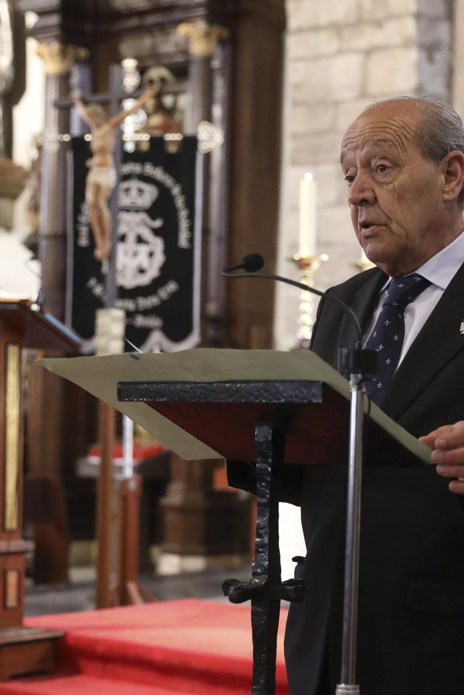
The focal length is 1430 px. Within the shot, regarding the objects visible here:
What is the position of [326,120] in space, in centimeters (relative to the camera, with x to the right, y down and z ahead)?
(45, -107, 687)

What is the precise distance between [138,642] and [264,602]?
2936 mm

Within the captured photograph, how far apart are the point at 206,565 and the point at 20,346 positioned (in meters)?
4.37

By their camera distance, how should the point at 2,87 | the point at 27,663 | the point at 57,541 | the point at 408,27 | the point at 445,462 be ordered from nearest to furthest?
the point at 445,462, the point at 27,663, the point at 408,27, the point at 57,541, the point at 2,87

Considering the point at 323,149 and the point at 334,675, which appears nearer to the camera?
the point at 334,675

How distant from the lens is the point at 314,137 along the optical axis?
273 inches

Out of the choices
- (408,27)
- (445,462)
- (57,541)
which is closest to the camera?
(445,462)

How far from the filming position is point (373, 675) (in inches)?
71.5

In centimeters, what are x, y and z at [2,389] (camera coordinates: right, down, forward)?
(-75, 14, 473)

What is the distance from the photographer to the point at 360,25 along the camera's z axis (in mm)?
6760

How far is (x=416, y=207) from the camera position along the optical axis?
185cm

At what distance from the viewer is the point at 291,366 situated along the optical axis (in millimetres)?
1509

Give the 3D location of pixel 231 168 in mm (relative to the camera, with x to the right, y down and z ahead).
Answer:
(-1, -1134, 9279)

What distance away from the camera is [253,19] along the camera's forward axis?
30.6 feet

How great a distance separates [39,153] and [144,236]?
2.90 meters

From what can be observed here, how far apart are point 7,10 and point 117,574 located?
5871 mm

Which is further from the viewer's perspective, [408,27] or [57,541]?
[57,541]

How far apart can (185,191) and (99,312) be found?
1.47 meters

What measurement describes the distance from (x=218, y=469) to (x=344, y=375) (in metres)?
7.62

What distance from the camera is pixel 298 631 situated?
6.29 ft

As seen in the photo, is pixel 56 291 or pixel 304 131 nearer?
pixel 304 131

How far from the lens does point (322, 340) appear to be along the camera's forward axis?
206cm

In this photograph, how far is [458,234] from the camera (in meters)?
1.93
